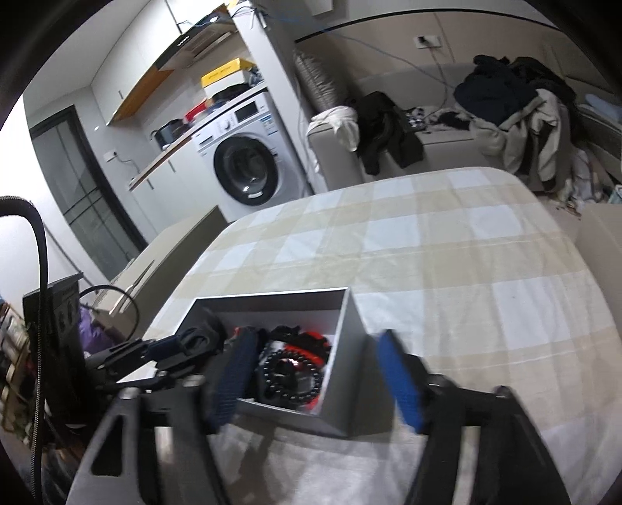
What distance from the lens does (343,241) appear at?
348 mm

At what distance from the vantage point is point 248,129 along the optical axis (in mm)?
1158

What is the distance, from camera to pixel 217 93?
111.1 cm

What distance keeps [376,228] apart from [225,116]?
4.324 feet

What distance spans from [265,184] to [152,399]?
141.4 centimetres

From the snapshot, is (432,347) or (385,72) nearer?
(432,347)

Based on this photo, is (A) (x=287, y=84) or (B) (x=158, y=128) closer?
(A) (x=287, y=84)

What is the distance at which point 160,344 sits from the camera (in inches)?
7.03

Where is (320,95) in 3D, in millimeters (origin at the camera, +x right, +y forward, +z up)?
(14, 1073, 968)

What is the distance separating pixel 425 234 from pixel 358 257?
9.5 centimetres

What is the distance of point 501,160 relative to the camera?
0.743 m

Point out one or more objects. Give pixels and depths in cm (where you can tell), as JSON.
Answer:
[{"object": "table", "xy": [447, 253], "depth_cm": 25.1}, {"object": "box", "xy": [346, 334], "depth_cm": 16.1}, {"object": "bead bracelet", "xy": [288, 377]}]

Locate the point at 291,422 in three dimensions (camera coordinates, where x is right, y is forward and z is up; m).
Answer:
(-0.019, 0.144, -0.108)

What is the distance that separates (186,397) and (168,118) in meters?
2.638

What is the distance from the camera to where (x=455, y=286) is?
213 mm

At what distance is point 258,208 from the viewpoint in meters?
1.473

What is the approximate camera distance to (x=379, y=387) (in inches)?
6.76
